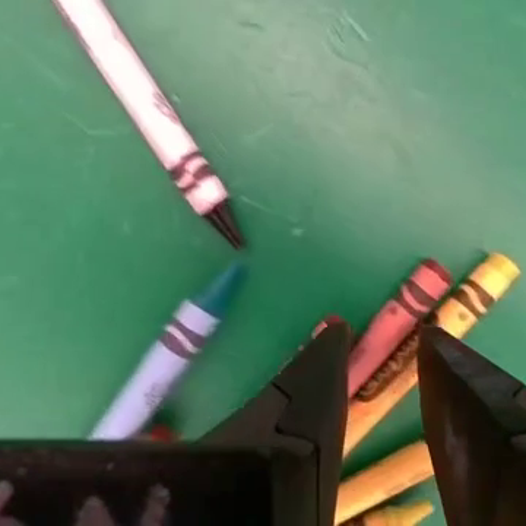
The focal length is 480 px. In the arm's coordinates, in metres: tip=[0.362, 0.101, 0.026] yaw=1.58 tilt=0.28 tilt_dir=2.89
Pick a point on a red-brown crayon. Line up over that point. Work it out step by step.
Red-brown crayon: at (393, 322)
Spot straight below the gripper: (370, 333)
Error right in the picture ≈ 0.006 m
Error up in the picture ≈ 0.003 m
Picture right, in the arm's axes = (cos(yaw), sin(yaw)) = (cos(1.58), sin(1.58)) = (-0.009, 1.000)
Picture up, in the arm's axes = (-sin(yaw), cos(yaw)) = (-1.000, -0.009)
Move = error right · picture right + error up · picture up = 0.006 · (-0.009, 1.000) + 0.003 · (-1.000, -0.009) = (-0.003, 0.006) m
New position = tip + move = (0.362, 0.101) + (-0.003, 0.006) = (0.359, 0.107) m
Length of the move = √((-0.003)² + 0.006²) = 0.007 m
Already lined up (within 0.02 m)? 0.007 < 0.02, so yes
